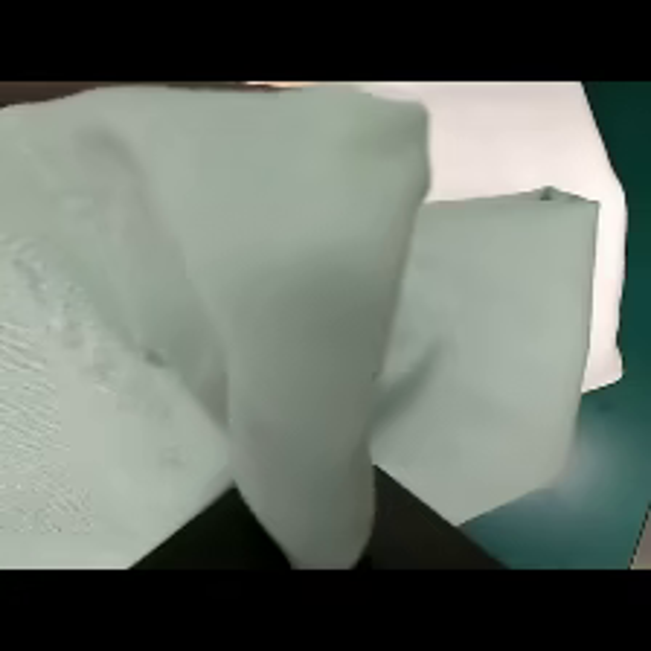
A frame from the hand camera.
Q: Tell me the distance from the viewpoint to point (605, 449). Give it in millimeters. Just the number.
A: 417
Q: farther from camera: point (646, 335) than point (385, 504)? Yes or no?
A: yes
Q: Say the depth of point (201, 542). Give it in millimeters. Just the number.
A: 111
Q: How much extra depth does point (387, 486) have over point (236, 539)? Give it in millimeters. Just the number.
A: 25
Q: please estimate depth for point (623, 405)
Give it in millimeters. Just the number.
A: 410
